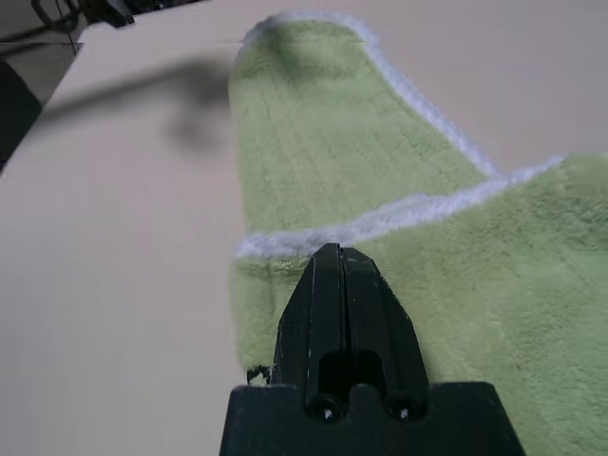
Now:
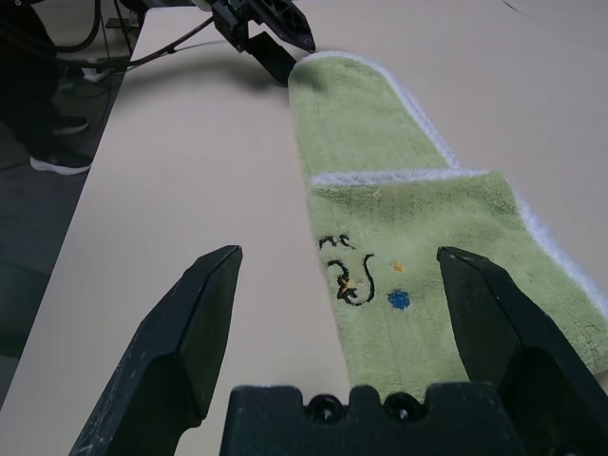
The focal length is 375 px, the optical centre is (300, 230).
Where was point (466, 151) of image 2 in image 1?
[496, 137]
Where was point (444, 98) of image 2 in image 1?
[447, 70]
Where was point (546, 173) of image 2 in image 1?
out of view
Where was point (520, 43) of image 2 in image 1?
out of view
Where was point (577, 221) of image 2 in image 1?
out of view
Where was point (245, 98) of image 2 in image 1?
[178, 116]
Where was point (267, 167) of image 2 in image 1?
[190, 210]
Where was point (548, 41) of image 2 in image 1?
out of view
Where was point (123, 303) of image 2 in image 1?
out of view
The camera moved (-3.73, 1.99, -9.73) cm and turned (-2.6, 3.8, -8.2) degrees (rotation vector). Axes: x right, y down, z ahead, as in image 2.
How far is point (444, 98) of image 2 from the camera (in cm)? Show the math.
Match in image 1: (447, 70)
Lens distortion: small
Corrected for the turn = (447, 70) rotated by (2.6, -3.8, 8.2) degrees = (444, 75)
Disparity in y = 75 − 98 = -23 px
Pixels from centre = 75 − 230 = -155 px
Depth = (focal length × move down − pixels from centre × move ahead) / disparity = (375 × 1.99 − (-155) × (-9.73)) / (-23) = (746.25 − 1508.15) / (-23) = -761.9 / (-23) = 33.1 cm
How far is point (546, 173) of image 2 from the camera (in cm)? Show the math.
Match in image 1: out of view, so can't triangulate
Depth ≈ 25.9 cm
